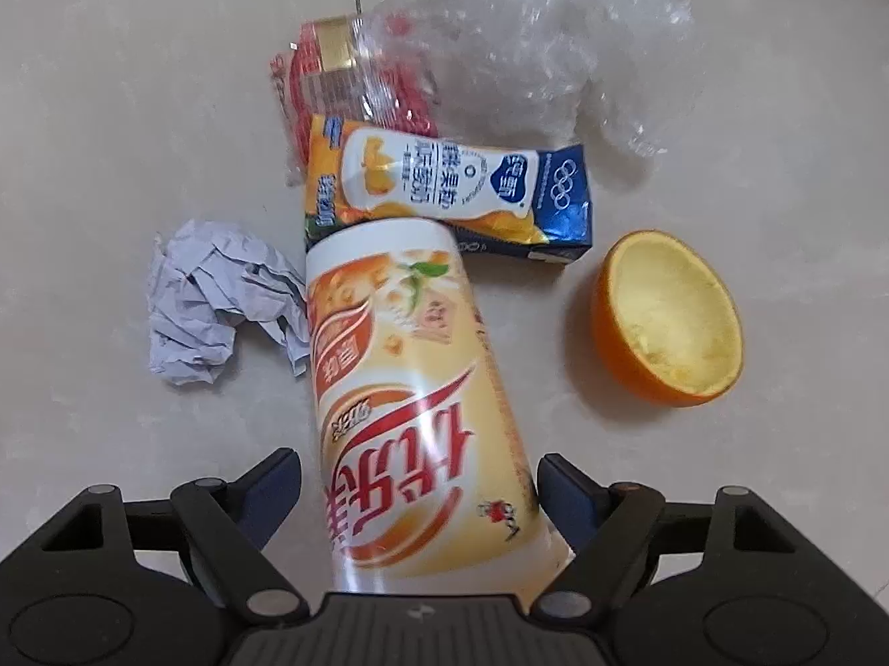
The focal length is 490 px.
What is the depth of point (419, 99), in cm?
18.4
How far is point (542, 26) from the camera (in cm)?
15.1
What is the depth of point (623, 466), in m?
0.207
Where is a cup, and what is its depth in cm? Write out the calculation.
Position in the image: (417, 395)
Edge pixels: (318, 429), (509, 407)
Apparent span = √((509 - 318)² + (429 - 407)²) = 192 px
Physical span ≈ 4.8 cm
Depth = focal length × physical span / apparent span = 490 × 4.8 / 192 = 12.2 cm
